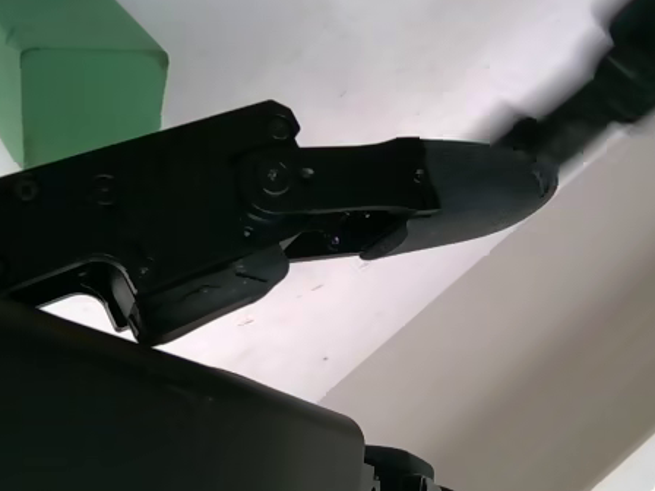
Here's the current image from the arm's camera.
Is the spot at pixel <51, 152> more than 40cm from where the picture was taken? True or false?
false
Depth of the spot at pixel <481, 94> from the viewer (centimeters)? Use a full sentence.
The range from the camera to the spot at pixel <481, 94> is 44.0cm.
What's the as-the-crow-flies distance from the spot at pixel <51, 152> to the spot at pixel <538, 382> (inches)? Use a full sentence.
distance from the spot at pixel <51, 152> to the spot at pixel <538, 382> is roughly 35.0in
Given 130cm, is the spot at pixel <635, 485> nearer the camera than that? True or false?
true
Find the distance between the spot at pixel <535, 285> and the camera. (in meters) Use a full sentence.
In this image, the depth of the spot at pixel <535, 285> is roughly 0.881m.
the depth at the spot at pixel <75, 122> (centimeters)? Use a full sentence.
Measured from the camera, the spot at pixel <75, 122> is 18.9cm away.
